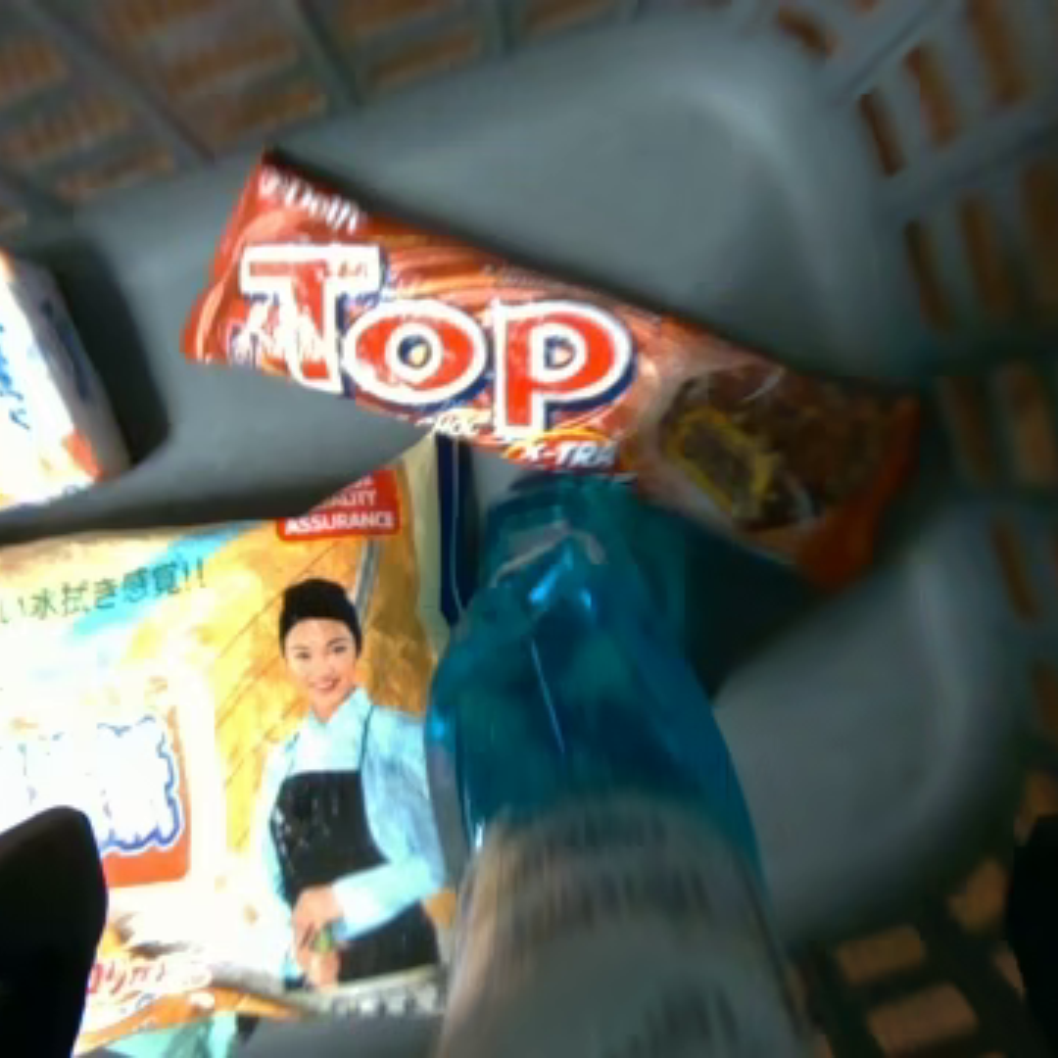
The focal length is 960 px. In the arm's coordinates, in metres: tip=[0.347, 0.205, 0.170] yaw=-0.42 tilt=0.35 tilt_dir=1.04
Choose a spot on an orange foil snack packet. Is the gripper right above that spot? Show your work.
Orange foil snack packet: at (357, 304)
Going straight down, the gripper lands at: (523, 604)
Error right in the picture ≈ -0.039 m
Error up in the picture ≈ 0.072 m
Picture right, in the arm's axes = (cos(yaw), sin(yaw)) = (cos(-0.42), sin(-0.42)) = (0.913, -0.408)
Picture up, in the arm's axes = (-sin(yaw), cos(yaw)) = (0.408, 0.913)
Move = error right × picture right + error up × picture up = -0.039 × (0.913, -0.408) + 0.072 × (0.408, 0.913) = (-0.006, 0.082) m
Target = tip + move = (0.347, 0.205) + (-0.006, 0.082) = (0.341, 0.287) m
Distance to move = √((-0.006)² + 0.082²) = 0.082 m
Lined up (within 0.02 m)? 0.082 ≥ 0.02, so no
